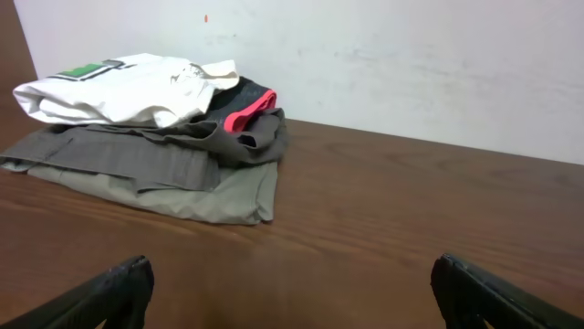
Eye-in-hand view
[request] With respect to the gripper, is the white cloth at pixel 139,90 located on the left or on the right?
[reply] left
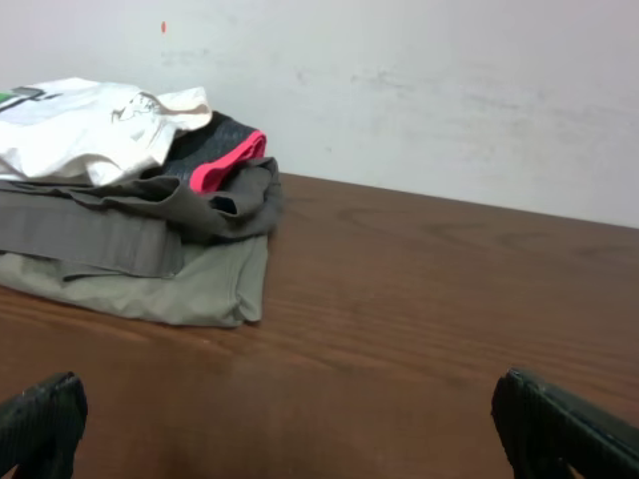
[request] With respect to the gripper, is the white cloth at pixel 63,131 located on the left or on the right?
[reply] left
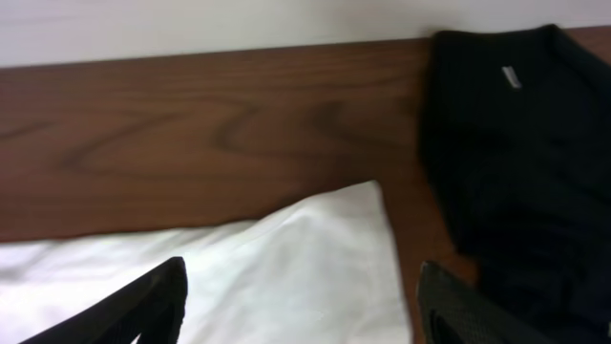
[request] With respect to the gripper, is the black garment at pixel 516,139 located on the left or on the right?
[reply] right
